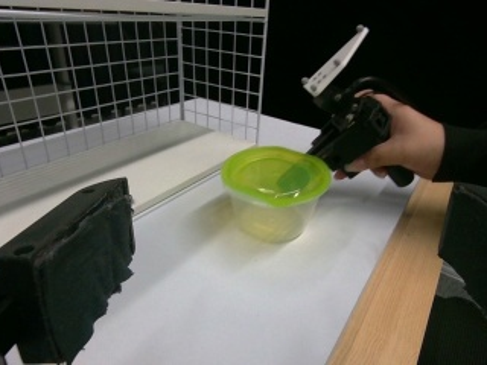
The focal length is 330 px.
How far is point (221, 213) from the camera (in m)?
0.361
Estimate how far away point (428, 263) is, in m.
0.345
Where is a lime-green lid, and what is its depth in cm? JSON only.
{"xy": [280, 177], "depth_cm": 35.2}
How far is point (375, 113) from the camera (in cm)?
32.9
